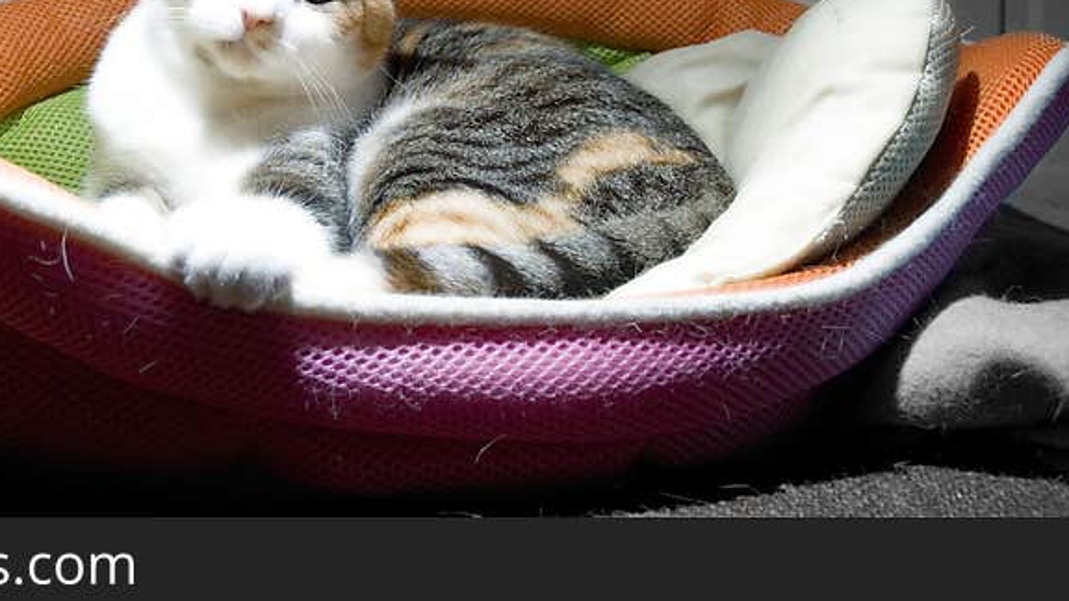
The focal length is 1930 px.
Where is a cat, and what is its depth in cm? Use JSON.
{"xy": [364, 108], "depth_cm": 93.9}
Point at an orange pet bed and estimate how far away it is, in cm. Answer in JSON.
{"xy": [316, 373], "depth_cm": 71.5}
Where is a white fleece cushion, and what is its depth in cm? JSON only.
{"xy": [808, 125], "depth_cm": 84.8}
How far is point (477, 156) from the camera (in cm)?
86.3
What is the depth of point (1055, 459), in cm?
78.4
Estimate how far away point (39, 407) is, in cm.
74.1
